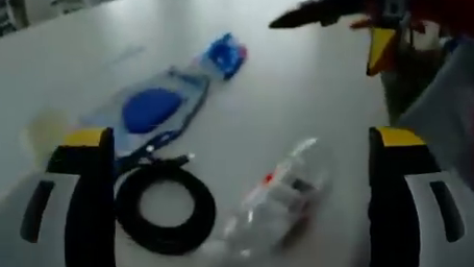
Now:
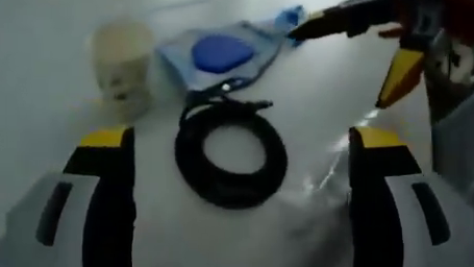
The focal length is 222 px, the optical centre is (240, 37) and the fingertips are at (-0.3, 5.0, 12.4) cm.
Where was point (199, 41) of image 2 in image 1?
[129, 101]
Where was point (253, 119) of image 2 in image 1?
[179, 173]
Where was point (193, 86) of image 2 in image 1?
[121, 152]
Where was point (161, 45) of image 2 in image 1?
[92, 115]
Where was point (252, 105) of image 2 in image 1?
[174, 162]
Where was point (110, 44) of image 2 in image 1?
[45, 128]
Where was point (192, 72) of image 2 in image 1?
[122, 136]
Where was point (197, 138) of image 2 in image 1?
[131, 201]
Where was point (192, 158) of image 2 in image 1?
[130, 217]
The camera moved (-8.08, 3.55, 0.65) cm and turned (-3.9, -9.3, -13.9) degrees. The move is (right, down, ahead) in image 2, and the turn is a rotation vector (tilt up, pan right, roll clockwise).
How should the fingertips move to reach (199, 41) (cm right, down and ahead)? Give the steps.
Match in image 1: (129, 101)
Lens distortion: too large to triangulate
Estimated depth ≈ 33.0 cm
Right of the camera = (x - centre x) × depth / focal length = (199 - 240) × 33.0 / 222 = -6.1 cm
Down from the camera = (y - centre y) × depth / focal length = (41 - 37) × 33.0 / 222 = 0.6 cm
From the fingertips = (right, down, depth) - fingertips = (-6.1, 0.6, 33.0) - (-0.3, 5.0, 12.4) = (-5.8, -4.4, 20.6) cm
Between the fingers? no
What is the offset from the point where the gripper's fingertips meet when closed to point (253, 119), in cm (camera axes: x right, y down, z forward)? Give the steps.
Match in image 1: (179, 173)
Lens distortion: too large to triangulate
Estimated depth ≈ 22.2 cm
Right of the camera ≈ 1.4 cm
Down from the camera ≈ 8.6 cm
From the fingertips = (right, down, depth) - fingertips = (1.4, 8.6, 22.2) - (-0.3, 5.0, 12.4) = (1.7, 3.6, 9.8) cm
Between the fingers? no
